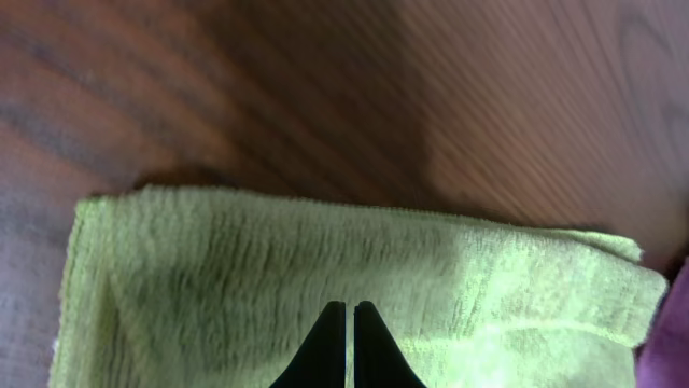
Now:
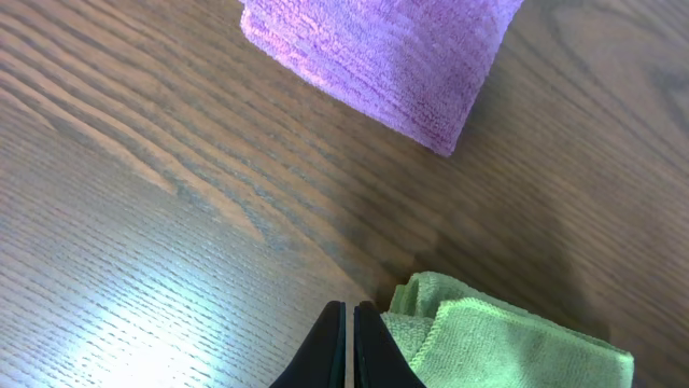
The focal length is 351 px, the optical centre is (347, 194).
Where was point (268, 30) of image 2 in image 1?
out of view
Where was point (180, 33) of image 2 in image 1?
out of view
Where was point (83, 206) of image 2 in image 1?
out of view
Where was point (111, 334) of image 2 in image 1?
out of view
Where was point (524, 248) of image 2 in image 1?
[365, 115]
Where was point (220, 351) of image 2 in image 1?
out of view
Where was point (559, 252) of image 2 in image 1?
[417, 129]
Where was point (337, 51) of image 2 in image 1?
out of view
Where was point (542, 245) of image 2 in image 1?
[393, 113]
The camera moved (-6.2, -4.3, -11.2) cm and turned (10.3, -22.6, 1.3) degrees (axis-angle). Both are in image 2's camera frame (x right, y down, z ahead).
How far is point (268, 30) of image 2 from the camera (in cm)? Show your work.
Same point in image 1: out of view, so can't triangulate
Estimated depth ≈ 19.1 cm
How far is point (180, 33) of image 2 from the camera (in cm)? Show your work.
Same point in image 1: out of view, so can't triangulate
Estimated depth ≈ 21.3 cm
